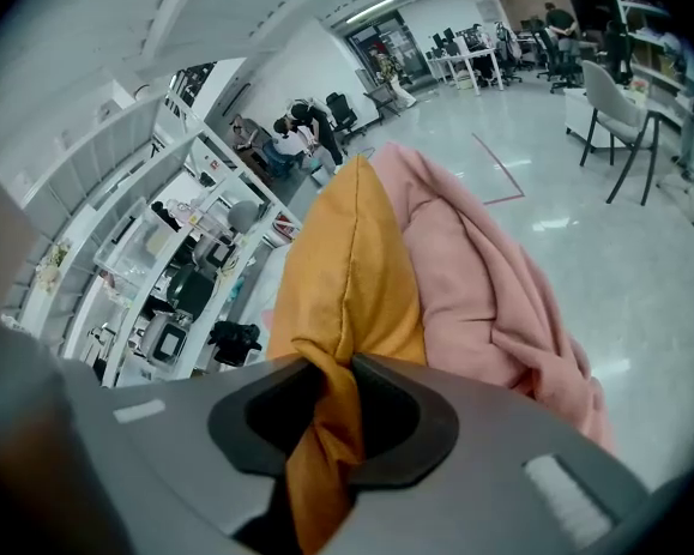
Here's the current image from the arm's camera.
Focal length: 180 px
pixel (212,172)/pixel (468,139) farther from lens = Pixel (468,139).
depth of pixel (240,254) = 1.10 m.
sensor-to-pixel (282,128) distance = 1.88 m.
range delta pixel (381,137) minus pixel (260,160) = -1.19 m.
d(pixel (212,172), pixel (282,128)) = 1.44 m.
